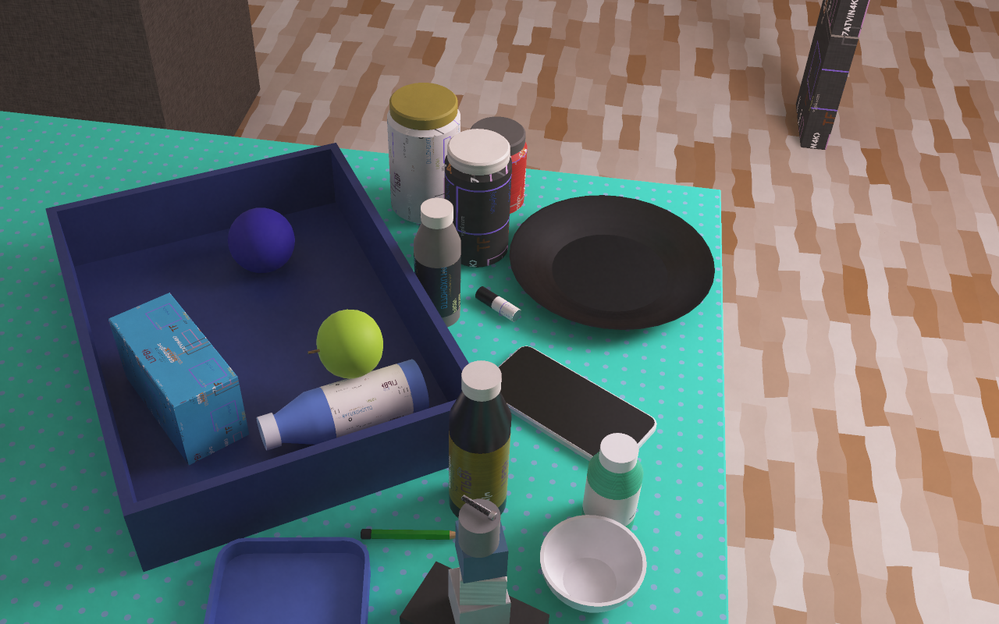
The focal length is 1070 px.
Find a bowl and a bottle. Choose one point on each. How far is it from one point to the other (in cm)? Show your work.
Bowl: at (592, 563), depth ≈ 86.3 cm
Bottle: at (439, 257), depth ≈ 99.4 cm
Gap across the image ≈ 28.5 cm
Depth gap = 99.4 - 86.3 = 13.1 cm
Total distance = √(gap across the image² + depth gap²) = √(28.5² + 13.1²) = 31.4 cm
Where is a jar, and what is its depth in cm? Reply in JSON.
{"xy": [419, 144], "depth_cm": 109.5}
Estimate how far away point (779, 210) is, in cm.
236.7
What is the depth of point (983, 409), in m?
1.959
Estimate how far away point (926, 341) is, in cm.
208.3
